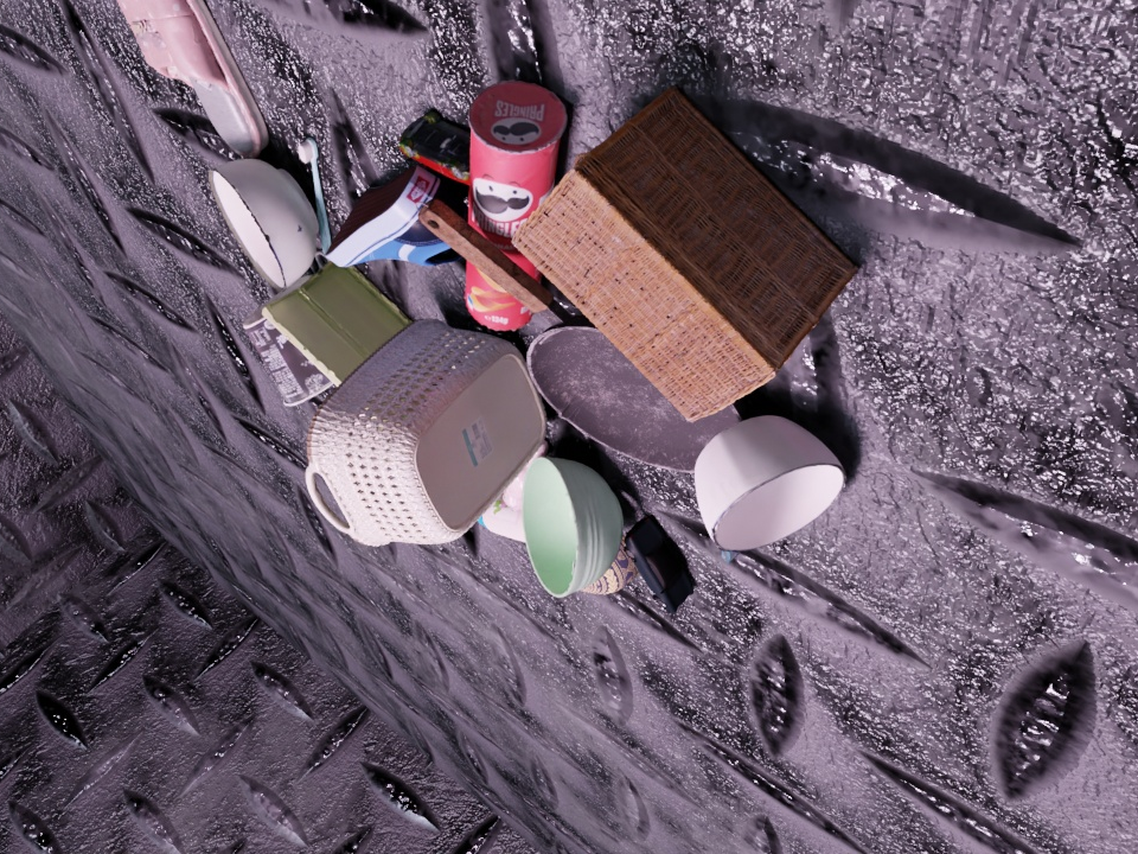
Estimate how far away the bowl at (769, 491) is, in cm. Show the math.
Edge pixels: (702, 522), (833, 453)
Actual span parallel to the image plane ~ 11.8 cm
Span in the image = sqrt((833 - 702)**2 + (522 - 453)**2) = 148 px
Focal length ~ 1090 px
Depth = focal length * actual span / span in the image = 1090 * 11.8 / 148 = 86.9 cm
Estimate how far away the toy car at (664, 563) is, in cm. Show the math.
Edge pixels: (634, 523), (686, 600)
Actual span parallel to the image plane ~ 9.8 cm
Span in the image = sqrt((686 - 634)**2 + (600 - 523)**2) = 93 px
Depth = focal length * actual span / span in the image = 1090 * 9.8 / 93 = 114.9 cm
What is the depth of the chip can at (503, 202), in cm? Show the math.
Edge pixels: (526, 82), (482, 325)
Actual span parallel to the image plane ~ 20.5 cm
Span in the image = sqrt((526 - 482)**2 + (325 - 82)**2) = 247 px
Depth = focal length * actual span / span in the image = 1090 * 20.5 / 247 = 90.5 cm
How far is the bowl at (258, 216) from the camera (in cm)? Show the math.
Edge pixels: (221, 163), (296, 282)
Actual span parallel to the image plane ~ 15.6 cm
Span in the image = sqrt((296 - 221)**2 + (282 - 163)**2) = 141 px
Depth = focal length * actual span / span in the image = 1090 * 15.6 / 141 = 120.6 cm
